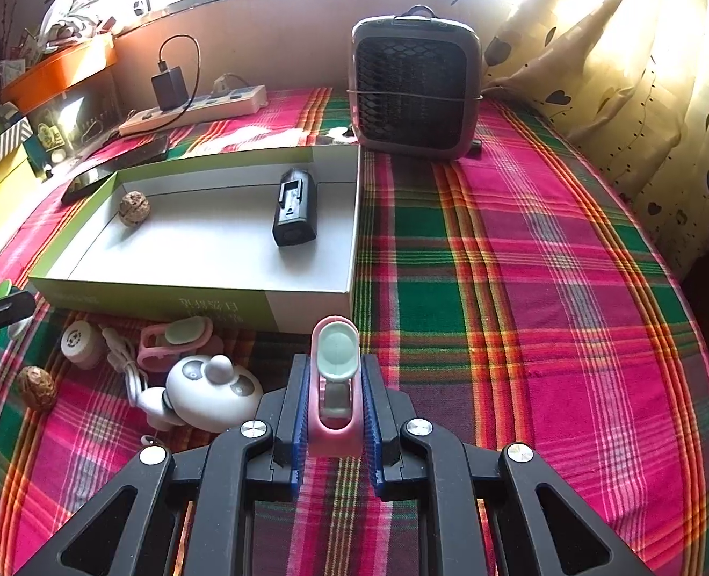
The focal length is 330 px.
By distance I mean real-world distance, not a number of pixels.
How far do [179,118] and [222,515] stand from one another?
1.709 feet

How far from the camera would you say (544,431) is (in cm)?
13.1

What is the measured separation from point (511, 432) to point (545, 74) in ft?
1.622

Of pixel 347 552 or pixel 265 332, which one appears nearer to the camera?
pixel 347 552

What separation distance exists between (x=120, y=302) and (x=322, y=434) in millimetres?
145

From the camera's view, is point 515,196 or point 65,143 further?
point 65,143

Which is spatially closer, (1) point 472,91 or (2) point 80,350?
(2) point 80,350

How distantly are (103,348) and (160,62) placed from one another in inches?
18.56

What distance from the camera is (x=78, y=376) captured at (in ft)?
0.488

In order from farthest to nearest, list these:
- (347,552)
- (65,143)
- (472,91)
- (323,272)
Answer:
1. (65,143)
2. (472,91)
3. (323,272)
4. (347,552)

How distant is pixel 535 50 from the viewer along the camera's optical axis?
13.71 inches

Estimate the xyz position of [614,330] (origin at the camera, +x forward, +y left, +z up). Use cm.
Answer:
(16.3, -16.8, -2.8)

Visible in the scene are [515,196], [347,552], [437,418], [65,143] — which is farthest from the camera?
[65,143]

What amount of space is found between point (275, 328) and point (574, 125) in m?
0.567

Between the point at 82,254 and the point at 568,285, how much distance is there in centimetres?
38.2

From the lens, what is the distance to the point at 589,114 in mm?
400

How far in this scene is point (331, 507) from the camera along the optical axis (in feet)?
0.379

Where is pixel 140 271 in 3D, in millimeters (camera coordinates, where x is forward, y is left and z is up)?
(204, 155, 12)

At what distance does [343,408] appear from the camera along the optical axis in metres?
0.105

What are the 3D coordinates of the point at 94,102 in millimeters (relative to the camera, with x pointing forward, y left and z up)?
(431, 518, 375)

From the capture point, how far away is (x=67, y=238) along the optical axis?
0.646ft

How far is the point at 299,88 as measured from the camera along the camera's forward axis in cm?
51.3

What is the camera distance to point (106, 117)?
48.1 centimetres
